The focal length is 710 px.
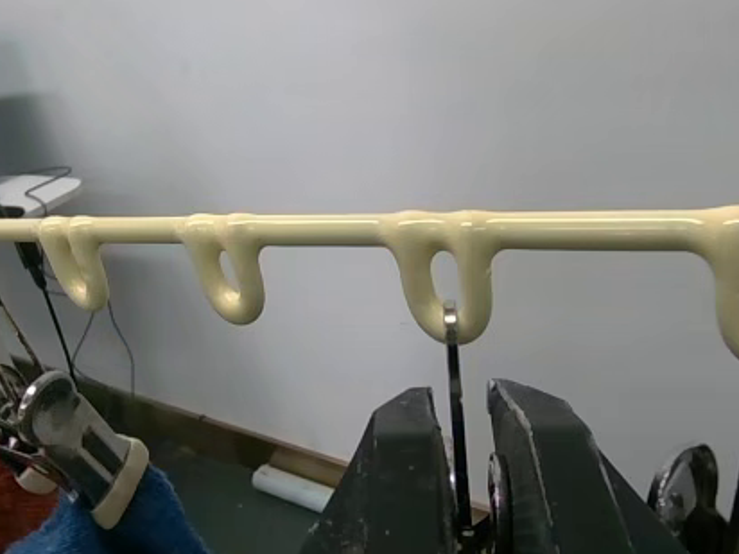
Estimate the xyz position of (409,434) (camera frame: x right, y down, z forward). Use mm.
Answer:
(5, 18, 80)

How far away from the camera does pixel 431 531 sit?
2.58 inches

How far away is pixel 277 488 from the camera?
3.795ft

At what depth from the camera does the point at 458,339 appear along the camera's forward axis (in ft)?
0.39

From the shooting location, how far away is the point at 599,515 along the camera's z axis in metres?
0.07

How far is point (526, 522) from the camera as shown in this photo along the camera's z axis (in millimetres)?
72

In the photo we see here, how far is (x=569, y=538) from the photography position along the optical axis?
65 mm

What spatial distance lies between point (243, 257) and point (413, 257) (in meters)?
0.03

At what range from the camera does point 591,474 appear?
73mm

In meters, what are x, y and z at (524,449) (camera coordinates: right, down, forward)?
(0.018, 0.020, 0.078)

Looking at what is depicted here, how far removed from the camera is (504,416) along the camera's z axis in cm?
8.8

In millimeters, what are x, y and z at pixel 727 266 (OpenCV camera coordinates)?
(45, -1, 86)

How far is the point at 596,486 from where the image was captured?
71 millimetres
